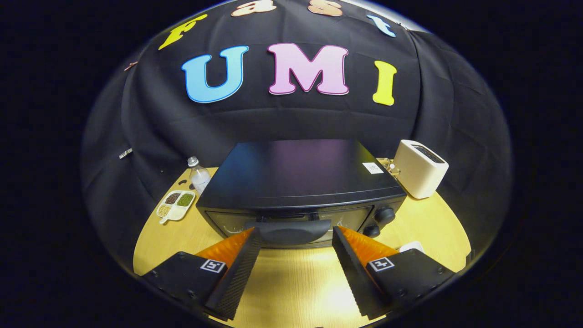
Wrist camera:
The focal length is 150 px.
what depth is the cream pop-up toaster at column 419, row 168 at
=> 37.4 centimeters
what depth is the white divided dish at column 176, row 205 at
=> 38.9 centimeters
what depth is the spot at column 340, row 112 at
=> 62.2 centimeters
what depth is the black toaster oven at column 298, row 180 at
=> 22.1 centimeters
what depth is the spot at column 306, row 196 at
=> 19.3 centimeters
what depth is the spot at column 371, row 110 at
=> 62.3 centimeters
